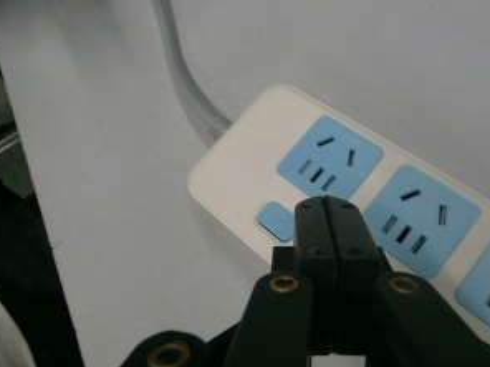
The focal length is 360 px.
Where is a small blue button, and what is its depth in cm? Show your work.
Pixel: (277, 222)
Edge pixels: (270, 231), (287, 210)
Size in pixels = √((287 − 270)² + (231 − 210)²) = 27 px
Actual size ≈ 1.1 cm
Distance from the camera = focal length × actual size / size in pixels = 360 × 1.1 / 27 = 14.7 cm
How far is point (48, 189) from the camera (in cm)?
22.0
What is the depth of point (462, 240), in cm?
12.8
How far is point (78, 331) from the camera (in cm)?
18.1
